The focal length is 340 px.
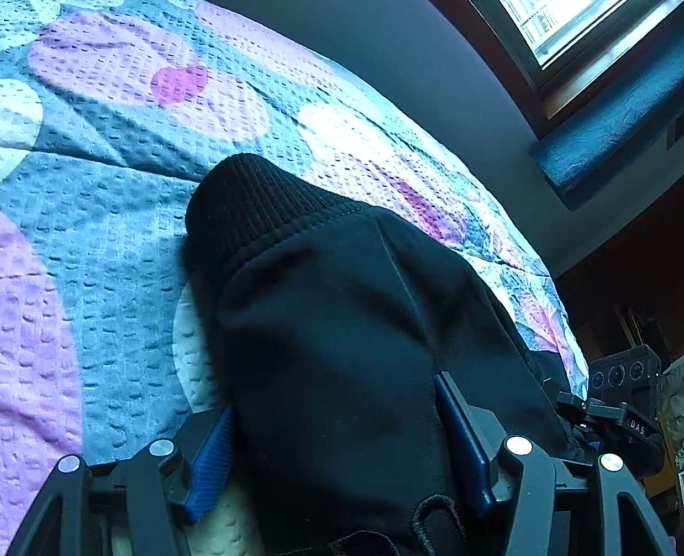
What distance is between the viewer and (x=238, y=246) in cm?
9.8

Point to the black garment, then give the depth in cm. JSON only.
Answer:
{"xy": [341, 357], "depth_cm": 8.4}

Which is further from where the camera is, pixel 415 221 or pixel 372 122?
pixel 372 122

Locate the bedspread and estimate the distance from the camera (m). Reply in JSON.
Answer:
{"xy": [65, 246], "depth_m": 0.086}

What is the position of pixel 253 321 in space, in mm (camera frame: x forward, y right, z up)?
(89, -24, -12)

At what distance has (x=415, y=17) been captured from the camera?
1.577 feet

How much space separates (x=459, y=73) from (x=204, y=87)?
65.1 centimetres

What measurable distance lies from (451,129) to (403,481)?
0.840 m

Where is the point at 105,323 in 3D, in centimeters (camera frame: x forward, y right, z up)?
(8.7, -7.4, -1.3)

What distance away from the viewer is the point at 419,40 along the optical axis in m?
0.527

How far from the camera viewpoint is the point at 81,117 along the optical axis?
0.106 metres

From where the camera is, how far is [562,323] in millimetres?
524

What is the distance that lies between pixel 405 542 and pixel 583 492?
45mm

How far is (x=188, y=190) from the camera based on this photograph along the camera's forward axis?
135 millimetres

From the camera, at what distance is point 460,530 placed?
0.060m

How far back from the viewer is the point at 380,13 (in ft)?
1.511

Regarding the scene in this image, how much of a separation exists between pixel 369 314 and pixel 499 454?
51 millimetres

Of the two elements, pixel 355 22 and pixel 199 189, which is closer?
pixel 199 189
